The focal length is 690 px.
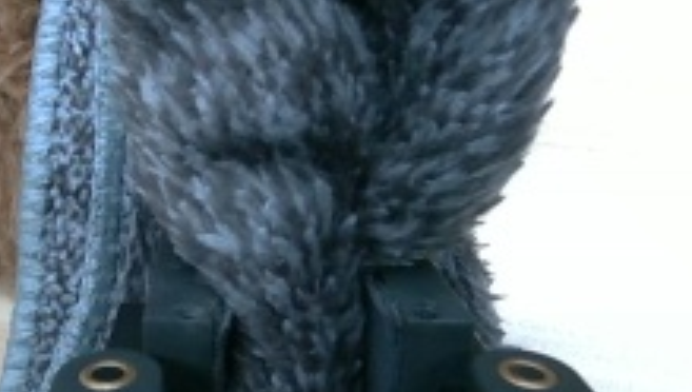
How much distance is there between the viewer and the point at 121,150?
0.276ft

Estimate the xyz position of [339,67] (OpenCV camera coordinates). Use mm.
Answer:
(-1, -13, 74)

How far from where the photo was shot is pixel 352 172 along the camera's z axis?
0.261 ft

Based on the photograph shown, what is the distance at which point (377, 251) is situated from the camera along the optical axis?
8.3 cm

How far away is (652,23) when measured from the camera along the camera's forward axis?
0.745 ft

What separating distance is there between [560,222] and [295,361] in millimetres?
127

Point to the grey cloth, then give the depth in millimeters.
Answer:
(311, 112), 74 millimeters

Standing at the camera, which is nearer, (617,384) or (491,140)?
(491,140)

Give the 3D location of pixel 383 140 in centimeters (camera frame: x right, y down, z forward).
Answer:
(0.4, -0.6, 7.9)

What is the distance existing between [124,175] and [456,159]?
0.04 m

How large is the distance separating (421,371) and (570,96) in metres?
0.15

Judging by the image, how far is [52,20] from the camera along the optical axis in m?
0.08

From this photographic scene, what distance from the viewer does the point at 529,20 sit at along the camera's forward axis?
0.244 ft

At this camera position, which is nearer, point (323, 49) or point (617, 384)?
point (323, 49)

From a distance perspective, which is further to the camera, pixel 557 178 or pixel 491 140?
pixel 557 178

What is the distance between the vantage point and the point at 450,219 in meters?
0.08

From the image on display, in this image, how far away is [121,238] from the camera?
0.09 meters
